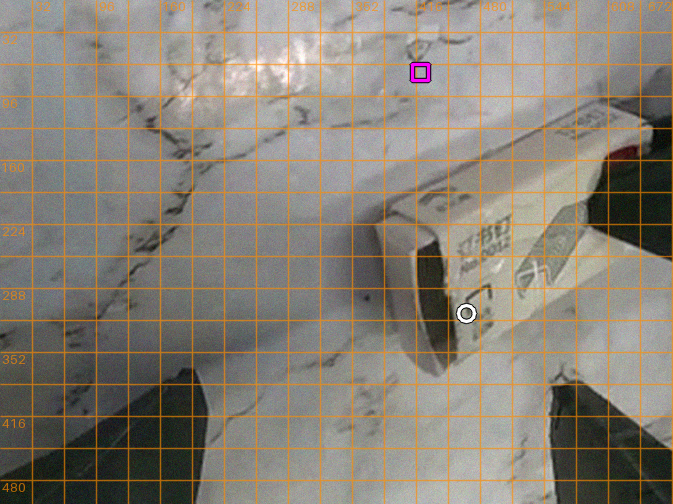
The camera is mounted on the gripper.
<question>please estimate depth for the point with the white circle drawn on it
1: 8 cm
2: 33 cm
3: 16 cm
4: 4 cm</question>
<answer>3</answer>
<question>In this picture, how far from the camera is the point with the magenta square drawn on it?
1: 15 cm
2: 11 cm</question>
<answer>1</answer>
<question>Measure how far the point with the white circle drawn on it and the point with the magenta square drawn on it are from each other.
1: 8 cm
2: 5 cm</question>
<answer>2</answer>
